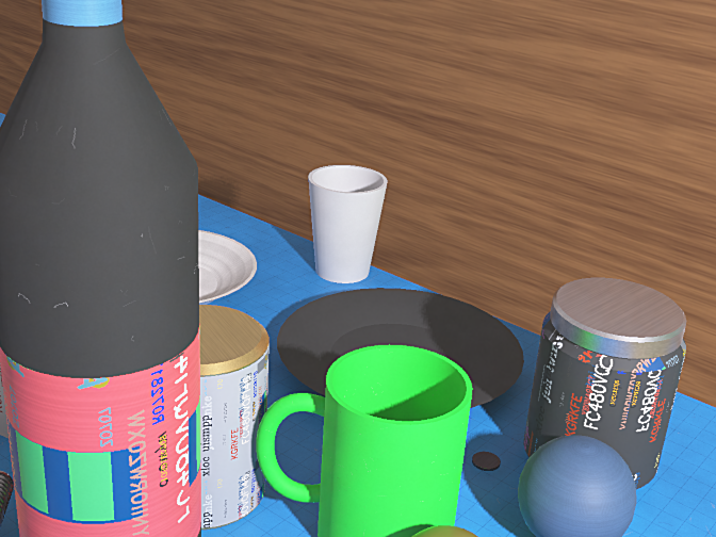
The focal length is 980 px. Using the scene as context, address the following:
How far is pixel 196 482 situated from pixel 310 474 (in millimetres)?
140

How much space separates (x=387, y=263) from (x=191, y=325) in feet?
2.752

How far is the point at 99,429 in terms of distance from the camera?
1.403 ft

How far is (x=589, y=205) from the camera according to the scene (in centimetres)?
105.5

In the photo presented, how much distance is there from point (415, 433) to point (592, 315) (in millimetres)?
153

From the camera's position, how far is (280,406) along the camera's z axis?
53.1 cm

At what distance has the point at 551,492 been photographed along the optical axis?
531 millimetres

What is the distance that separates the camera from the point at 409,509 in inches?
20.20

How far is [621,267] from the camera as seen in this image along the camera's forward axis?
1.053 metres

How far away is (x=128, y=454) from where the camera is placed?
1.436 feet

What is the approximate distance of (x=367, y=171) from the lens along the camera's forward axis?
2.820 feet

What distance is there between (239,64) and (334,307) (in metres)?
0.646

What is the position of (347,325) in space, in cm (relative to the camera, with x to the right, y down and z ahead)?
(-0.8, 4.5, 77.4)

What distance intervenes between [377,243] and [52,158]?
902 millimetres

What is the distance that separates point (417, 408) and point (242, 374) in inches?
4.29

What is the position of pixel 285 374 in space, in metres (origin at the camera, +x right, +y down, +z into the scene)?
(-0.053, 0.077, 0.716)

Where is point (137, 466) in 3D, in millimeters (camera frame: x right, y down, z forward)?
(-98, 88, 443)

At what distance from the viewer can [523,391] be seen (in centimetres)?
71.4
